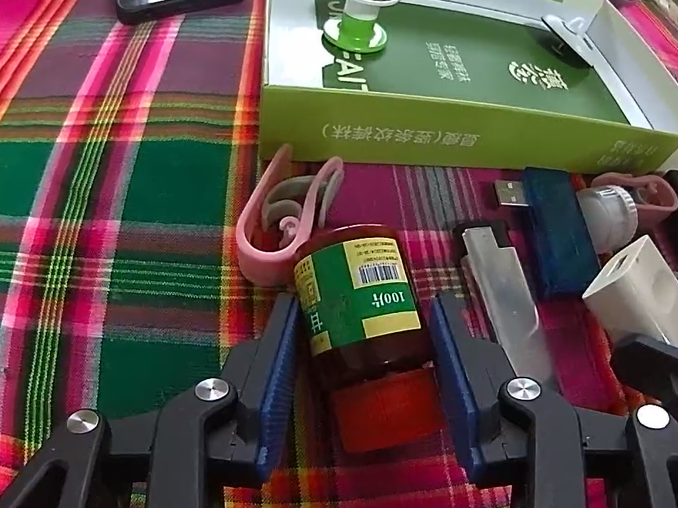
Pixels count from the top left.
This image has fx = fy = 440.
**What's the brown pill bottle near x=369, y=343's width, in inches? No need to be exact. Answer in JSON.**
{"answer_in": 1}

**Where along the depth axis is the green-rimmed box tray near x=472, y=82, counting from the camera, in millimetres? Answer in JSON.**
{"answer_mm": 212}

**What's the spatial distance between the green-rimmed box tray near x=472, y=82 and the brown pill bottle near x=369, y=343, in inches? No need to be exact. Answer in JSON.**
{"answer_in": 6}

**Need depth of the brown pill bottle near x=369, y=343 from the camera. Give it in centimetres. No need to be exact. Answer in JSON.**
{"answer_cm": 10}

